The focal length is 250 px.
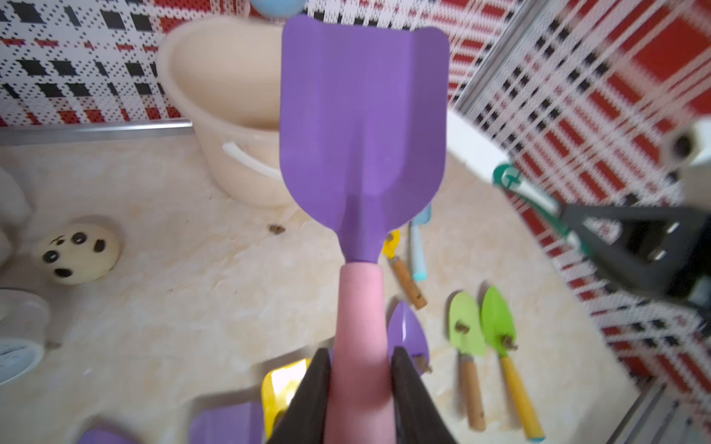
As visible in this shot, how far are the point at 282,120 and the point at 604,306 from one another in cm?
77.6

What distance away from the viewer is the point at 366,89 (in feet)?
0.37

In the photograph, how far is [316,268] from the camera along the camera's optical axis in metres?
0.40

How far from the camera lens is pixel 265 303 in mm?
353

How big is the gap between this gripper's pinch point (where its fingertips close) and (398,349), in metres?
0.02

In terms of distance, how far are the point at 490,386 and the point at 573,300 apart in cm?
30.7

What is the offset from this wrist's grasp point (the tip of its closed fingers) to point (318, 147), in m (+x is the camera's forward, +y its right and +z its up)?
(0.018, -0.019, 0.081)

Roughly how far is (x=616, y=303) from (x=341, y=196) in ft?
2.42

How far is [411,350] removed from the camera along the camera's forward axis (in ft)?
1.25

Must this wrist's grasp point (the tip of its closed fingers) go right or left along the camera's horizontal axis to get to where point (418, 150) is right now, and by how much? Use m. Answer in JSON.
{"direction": "right", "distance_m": 0.026}

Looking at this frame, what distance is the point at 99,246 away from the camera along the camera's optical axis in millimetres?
295

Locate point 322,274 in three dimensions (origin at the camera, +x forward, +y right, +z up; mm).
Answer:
(398, -58, -82)

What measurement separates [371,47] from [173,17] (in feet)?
1.36

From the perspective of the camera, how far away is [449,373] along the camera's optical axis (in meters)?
0.39

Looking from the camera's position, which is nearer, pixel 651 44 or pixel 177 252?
pixel 177 252

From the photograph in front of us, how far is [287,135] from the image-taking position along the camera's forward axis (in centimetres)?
11.1

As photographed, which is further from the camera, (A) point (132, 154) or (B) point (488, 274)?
(B) point (488, 274)

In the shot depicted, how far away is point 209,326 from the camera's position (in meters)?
0.32

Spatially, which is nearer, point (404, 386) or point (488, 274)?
point (404, 386)

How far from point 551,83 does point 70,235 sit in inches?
34.45

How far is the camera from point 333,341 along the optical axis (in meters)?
0.36

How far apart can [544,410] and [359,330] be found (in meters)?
0.51

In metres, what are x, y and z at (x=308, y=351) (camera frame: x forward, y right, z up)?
(0.343, -0.069, -0.170)

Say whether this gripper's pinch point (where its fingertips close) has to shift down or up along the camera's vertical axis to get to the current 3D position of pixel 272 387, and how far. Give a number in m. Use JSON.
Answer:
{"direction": "down", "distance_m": 0.137}

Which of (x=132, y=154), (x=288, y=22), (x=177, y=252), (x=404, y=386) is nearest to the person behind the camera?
(x=404, y=386)

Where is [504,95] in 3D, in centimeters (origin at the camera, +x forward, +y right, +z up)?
(66.7, 38.8, 31.0)

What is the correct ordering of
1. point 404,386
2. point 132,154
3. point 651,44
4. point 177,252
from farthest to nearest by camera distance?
point 651,44, point 132,154, point 177,252, point 404,386
